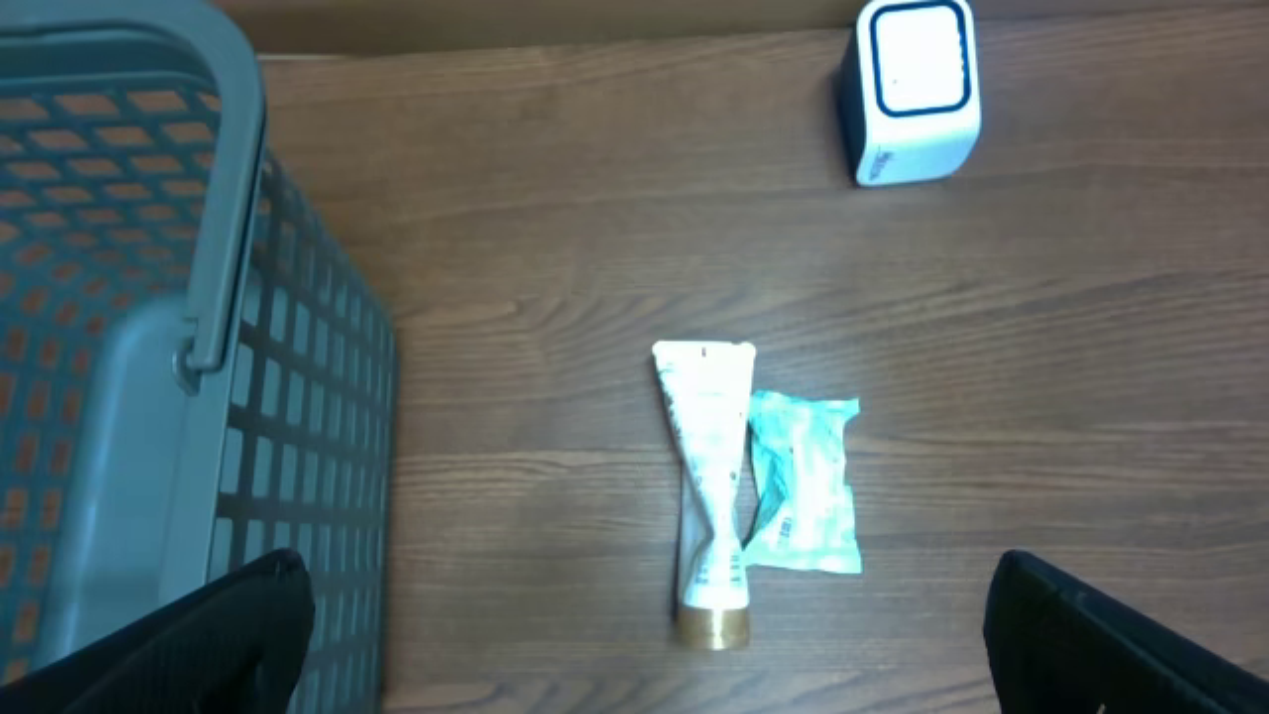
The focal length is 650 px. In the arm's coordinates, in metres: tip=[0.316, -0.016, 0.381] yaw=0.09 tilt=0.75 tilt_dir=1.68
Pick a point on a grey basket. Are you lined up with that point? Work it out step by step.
Grey basket: at (201, 348)
Where the gripper would land if it went straight down: (644, 560)
Error right in the picture ≈ -0.156 m
Error up in the picture ≈ 0.073 m
Picture right, in the arm's axes = (cos(yaw), sin(yaw)) = (cos(0.09), sin(0.09)) = (0.996, 0.090)
Picture up, in the arm's axes = (-sin(yaw), cos(yaw)) = (-0.090, 0.996)
Move = error right * picture right + error up * picture up = -0.156 * (0.996, 0.090) + 0.073 * (-0.090, 0.996) = (-0.162, 0.059) m
Goal = tip + move = (0.316, -0.016) + (-0.162, 0.059) = (0.154, 0.043) m
Length of the move = sqrt((-0.162)^2 + 0.059^2) = 0.172 m
Lined up (within 0.02 m)? 0.172 >= 0.02, so no
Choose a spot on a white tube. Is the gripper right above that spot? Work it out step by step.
White tube: at (702, 367)
Where the gripper would land if it went straight down: (644, 560)
Error right in the picture ≈ 0.042 m
Error up in the picture ≈ 0.136 m
Picture right, in the arm's axes = (cos(yaw), sin(yaw)) = (cos(0.09), sin(0.09)) = (0.996, 0.090)
Picture up, in the arm's axes = (-sin(yaw), cos(yaw)) = (-0.090, 0.996)
Move = error right * picture right + error up * picture up = 0.042 * (0.996, 0.090) + 0.136 * (-0.090, 0.996) = (0.030, 0.139) m
Goal = tip + move = (0.316, -0.016) + (0.030, 0.139) = (0.346, 0.123) m
Length of the move = sqrt(0.030^2 + 0.139^2) = 0.142 m
Lined up (within 0.02 m)? 0.142 >= 0.02, so no
